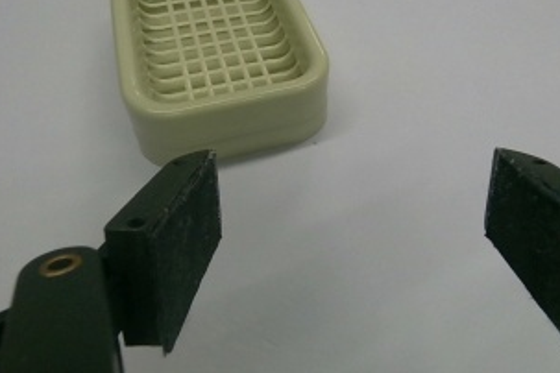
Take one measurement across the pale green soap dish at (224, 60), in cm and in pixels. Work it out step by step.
True size ~ 8.3 cm
Edges: (119, 61), (317, 36)
Size in pixels = sqrt((317 - 119)**2 + (61 - 36)**2) = 200 px
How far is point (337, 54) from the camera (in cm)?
22.1
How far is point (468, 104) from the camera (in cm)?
20.5
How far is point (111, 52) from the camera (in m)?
0.210
